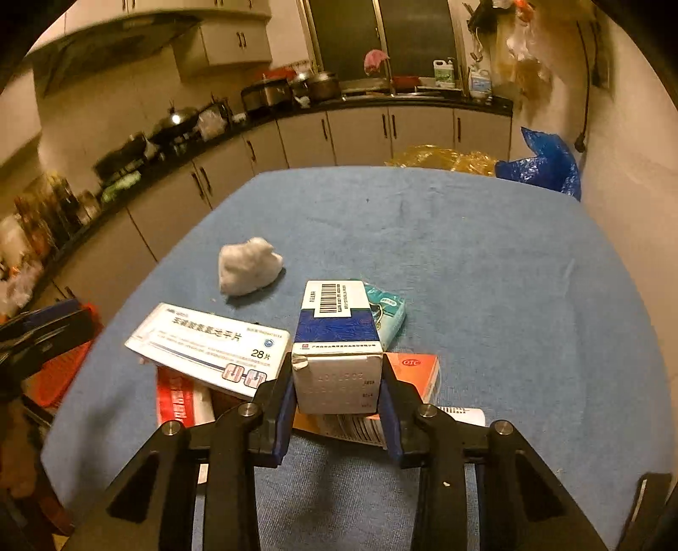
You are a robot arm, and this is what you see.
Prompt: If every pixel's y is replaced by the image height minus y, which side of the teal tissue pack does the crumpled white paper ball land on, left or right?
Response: Left

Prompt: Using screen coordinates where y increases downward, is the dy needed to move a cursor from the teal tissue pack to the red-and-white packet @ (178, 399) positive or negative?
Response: Positive

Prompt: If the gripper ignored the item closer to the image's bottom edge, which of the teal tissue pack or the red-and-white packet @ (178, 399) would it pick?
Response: The teal tissue pack

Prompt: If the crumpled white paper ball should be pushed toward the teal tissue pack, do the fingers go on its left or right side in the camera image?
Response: Left

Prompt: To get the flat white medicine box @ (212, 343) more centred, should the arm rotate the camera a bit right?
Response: No

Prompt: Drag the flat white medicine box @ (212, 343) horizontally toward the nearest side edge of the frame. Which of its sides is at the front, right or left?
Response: Left

